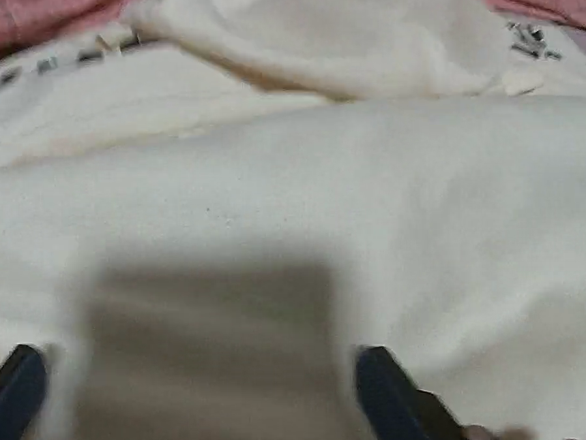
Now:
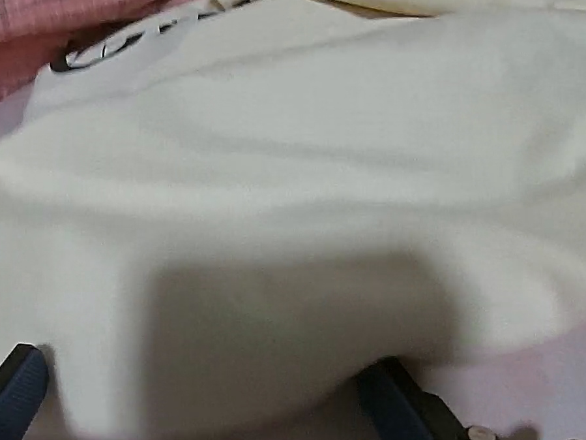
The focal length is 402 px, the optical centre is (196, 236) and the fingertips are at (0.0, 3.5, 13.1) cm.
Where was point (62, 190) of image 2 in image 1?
out of view
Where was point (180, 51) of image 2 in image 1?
[41, 108]
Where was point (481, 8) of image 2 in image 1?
[398, 94]
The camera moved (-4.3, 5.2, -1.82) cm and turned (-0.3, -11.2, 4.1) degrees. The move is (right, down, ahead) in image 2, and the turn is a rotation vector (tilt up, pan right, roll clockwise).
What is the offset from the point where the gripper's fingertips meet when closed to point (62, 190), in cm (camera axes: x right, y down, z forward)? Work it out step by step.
Match in image 1: out of view, so can't triangulate
Depth ≈ 15.5 cm
Right of the camera ≈ -5.4 cm
Down from the camera ≈ -1.8 cm
Offset = (right, down, depth) − fingertips = (-5.4, -1.8, 15.5) − (0.0, 3.5, 13.1) = (-5.4, -5.3, 2.4) cm
Between the fingers? no
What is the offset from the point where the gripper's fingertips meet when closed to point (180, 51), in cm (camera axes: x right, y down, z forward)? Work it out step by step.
Match in image 1: (41, 108)
Lens distortion: too large to triangulate
Depth ≈ 26.6 cm
Right of the camera ≈ -1.1 cm
Down from the camera ≈ -13.3 cm
Offset = (right, down, depth) − fingertips = (-1.1, -13.3, 26.6) − (0.0, 3.5, 13.1) = (-1.1, -16.8, 13.5) cm
Between the fingers? no
